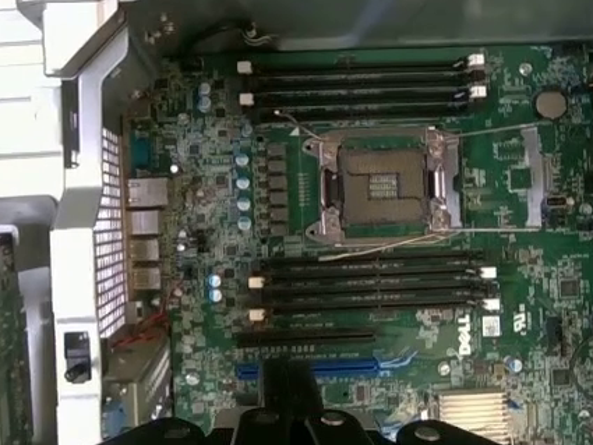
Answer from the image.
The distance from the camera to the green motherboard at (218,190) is 35.6 cm.
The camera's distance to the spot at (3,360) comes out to 29.7 cm.
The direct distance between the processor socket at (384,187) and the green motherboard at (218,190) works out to 10.8 cm.
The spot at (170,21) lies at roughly 28.9 cm from the camera.
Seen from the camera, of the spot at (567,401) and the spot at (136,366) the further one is the spot at (567,401).
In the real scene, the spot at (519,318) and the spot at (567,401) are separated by 6.2 cm, point to point.
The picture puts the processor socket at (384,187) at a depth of 36.4 cm.
